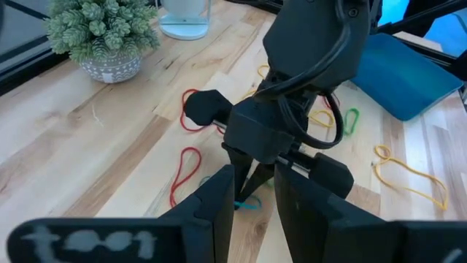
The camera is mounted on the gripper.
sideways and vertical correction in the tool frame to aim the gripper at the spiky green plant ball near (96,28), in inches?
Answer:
It's 7.1 inches left and 3.1 inches up in the gripper's frame.
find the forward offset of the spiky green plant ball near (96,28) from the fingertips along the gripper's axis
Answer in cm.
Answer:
That'd be 21.6 centimetres.
